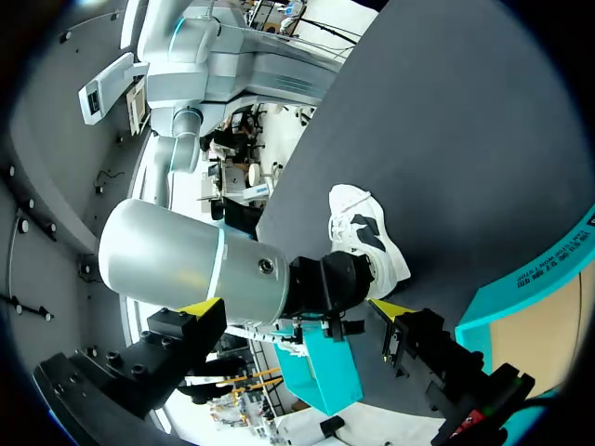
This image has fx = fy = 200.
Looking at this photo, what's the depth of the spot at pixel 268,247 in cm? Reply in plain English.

The camera is 20.6 cm from the spot at pixel 268,247.

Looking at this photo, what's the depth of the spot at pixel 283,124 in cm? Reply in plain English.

The camera is 263.0 cm from the spot at pixel 283,124.

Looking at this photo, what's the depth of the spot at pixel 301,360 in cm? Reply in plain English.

The camera is 76.0 cm from the spot at pixel 301,360.

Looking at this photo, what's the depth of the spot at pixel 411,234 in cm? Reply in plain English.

The camera is 34.3 cm from the spot at pixel 411,234.

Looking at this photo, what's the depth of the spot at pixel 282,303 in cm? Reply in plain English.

The camera is 17.9 cm from the spot at pixel 282,303.

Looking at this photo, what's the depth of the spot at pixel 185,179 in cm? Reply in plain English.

The camera is 367.3 cm from the spot at pixel 185,179.

